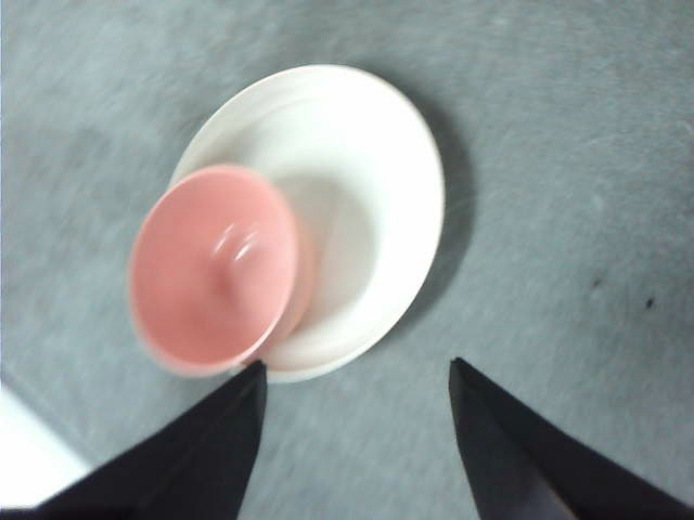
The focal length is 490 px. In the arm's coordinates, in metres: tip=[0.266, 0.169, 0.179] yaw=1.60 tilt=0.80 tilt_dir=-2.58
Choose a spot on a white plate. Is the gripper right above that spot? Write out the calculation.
White plate: pixel (338, 140)
Spot straight below the gripper: (492, 394)
Offset right in the image ≈ -0.084 m
Offset up in the image ≈ 0.163 m
Image right, in the arm's axes = (cos(yaw), sin(yaw)) = (cos(1.60), sin(1.60)) = (-0.029, 1.000)
Image up, in the arm's axes = (-sin(yaw), cos(yaw)) = (-1.000, -0.029)
Move = offset right * image right + offset up * image up = -0.084 * (-0.029, 1.000) + 0.163 * (-1.000, -0.029) = (-0.161, -0.089) m
Target = tip + move = (0.266, 0.169) + (-0.161, -0.089) = (0.105, 0.080) m
Distance to move = sqrt((-0.161)^2 + (-0.089)^2) = 0.184 m
Lined up (within 0.02 m)? 0.184 >= 0.02, so no
